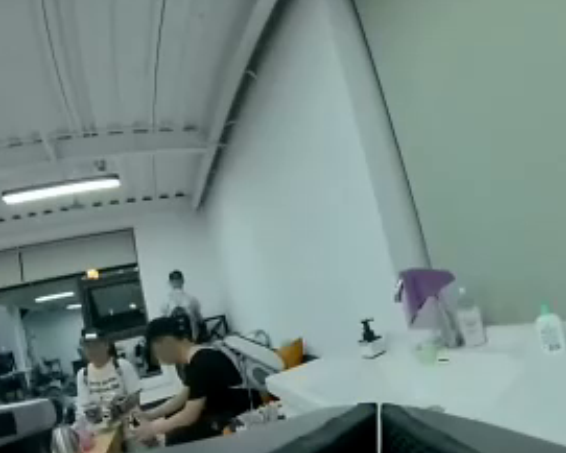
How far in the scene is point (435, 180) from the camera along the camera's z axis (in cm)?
107.0

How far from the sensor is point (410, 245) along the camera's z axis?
45.10 inches

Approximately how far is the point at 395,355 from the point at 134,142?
310.9cm

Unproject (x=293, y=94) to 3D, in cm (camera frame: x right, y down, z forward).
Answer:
(3.3, -73.2, 174.2)

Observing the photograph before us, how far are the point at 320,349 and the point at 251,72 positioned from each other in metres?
1.982

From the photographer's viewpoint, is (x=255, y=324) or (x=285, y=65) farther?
(x=255, y=324)

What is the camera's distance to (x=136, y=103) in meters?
2.703

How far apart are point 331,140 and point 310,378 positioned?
100.6cm

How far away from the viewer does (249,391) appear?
66.37 inches

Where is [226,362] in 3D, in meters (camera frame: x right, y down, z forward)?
(-0.338, 0.737, 1.717)

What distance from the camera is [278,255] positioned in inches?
88.40

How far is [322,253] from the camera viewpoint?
5.321ft

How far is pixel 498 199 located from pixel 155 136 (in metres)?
3.161

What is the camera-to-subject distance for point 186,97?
2.751 metres

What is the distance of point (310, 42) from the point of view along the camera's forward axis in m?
1.528

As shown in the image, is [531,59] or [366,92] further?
[366,92]

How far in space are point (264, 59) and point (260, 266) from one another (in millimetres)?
1573

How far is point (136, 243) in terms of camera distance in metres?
4.519

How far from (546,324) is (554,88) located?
0.648 meters

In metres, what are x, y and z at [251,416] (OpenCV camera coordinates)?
(-0.186, 0.861, 1.354)

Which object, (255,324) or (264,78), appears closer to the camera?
(264,78)

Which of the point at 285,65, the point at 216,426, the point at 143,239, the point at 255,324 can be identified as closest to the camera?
the point at 216,426

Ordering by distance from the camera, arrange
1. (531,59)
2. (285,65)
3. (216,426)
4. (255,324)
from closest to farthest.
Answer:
(531,59) < (216,426) < (285,65) < (255,324)
